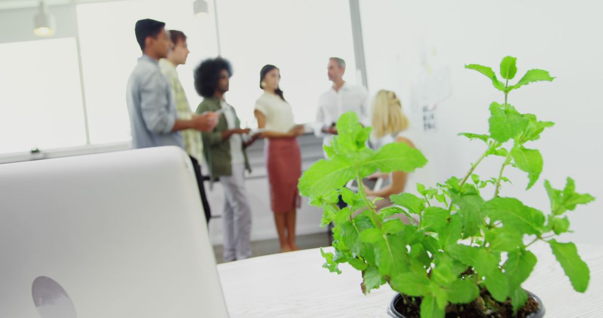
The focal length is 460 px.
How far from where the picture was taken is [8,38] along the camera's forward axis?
4.39 m

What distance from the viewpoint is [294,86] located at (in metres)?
4.41

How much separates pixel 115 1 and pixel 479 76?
11.4 feet

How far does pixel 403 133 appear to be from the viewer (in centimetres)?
273

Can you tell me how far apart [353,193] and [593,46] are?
189cm

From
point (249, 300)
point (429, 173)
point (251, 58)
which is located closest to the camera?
point (249, 300)

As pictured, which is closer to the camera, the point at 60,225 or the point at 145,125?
the point at 60,225

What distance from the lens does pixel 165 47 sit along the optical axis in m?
2.38

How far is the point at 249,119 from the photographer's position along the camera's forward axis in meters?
4.39

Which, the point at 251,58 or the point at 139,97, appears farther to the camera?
the point at 251,58

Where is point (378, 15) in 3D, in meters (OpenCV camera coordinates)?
(0.71, -1.31, 4.17)

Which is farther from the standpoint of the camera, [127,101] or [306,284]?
[127,101]

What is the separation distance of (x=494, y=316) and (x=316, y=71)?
416 centimetres

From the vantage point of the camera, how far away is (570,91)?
1970mm

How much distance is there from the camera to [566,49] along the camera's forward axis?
1.95m

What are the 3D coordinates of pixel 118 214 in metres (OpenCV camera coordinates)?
(-0.18, 0.06, 0.45)

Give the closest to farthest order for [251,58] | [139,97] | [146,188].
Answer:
[146,188] → [139,97] → [251,58]

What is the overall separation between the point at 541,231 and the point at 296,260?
72 centimetres

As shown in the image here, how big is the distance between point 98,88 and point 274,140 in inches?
82.5

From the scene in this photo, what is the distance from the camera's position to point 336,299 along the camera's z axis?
0.72m

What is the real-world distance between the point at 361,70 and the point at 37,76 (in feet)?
10.2

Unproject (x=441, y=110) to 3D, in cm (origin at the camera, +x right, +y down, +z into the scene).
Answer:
(100, -35, 326)

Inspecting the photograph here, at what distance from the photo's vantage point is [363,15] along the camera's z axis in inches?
175
